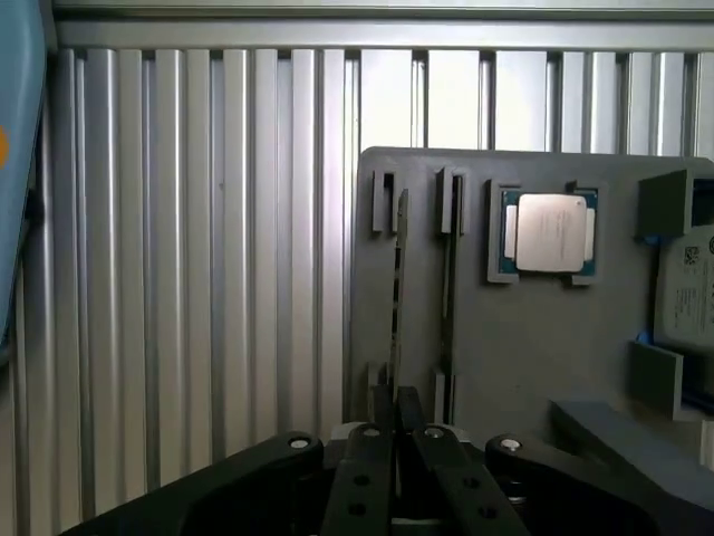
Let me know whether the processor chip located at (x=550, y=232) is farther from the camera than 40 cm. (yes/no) No
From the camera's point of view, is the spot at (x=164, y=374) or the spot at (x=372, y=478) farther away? The spot at (x=164, y=374)
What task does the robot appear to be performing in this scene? The gripper appears to be picking up or placing a thin, flat part in a slot of the grey holder.
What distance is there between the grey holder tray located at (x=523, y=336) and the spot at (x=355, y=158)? ~14.3 cm
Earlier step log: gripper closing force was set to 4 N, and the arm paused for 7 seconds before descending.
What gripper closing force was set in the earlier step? 4 N
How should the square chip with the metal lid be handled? Gently, by its edges only.
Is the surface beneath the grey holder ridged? Yes, the surface beneath the grey holder is ridged.
